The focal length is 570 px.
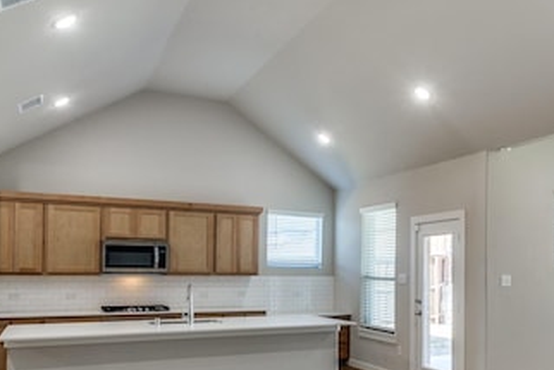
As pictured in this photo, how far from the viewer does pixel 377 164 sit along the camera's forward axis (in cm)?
709

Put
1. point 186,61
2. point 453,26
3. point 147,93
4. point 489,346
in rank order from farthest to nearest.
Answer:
point 147,93 → point 186,61 → point 489,346 → point 453,26

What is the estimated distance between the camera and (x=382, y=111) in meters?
5.95

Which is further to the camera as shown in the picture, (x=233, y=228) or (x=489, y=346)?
(x=233, y=228)

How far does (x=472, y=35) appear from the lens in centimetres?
431

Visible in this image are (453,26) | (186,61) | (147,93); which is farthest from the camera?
(147,93)

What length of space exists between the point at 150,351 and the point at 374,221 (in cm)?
367

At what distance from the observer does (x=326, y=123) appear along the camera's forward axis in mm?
6867

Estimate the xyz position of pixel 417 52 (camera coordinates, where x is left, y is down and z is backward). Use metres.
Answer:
(-1.19, -1.10, -4.83)

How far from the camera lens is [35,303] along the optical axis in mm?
6828

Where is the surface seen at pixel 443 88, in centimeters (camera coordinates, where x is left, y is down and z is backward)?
(-150, -86, -510)

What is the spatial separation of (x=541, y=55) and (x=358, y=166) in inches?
137

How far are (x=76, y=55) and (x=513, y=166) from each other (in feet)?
13.7

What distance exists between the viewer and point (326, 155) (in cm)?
768

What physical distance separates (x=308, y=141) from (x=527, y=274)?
3296 millimetres

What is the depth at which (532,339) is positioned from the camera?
554cm

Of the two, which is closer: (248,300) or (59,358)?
(59,358)

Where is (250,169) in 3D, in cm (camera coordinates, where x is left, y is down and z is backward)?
(34, -19, -803)

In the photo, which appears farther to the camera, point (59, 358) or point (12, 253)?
point (12, 253)

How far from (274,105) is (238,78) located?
56 cm

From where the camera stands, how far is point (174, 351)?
5.01 meters

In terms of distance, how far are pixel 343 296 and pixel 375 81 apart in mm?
3591

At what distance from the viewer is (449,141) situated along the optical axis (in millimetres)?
5808
